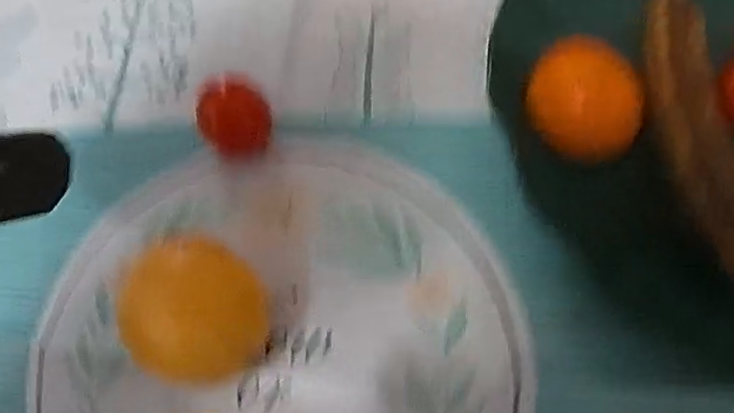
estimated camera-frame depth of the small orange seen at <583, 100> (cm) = 18
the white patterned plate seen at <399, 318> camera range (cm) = 21
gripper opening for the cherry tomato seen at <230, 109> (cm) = 3
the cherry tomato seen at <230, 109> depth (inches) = 9
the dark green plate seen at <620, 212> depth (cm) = 19
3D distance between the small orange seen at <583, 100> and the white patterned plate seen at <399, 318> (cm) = 11
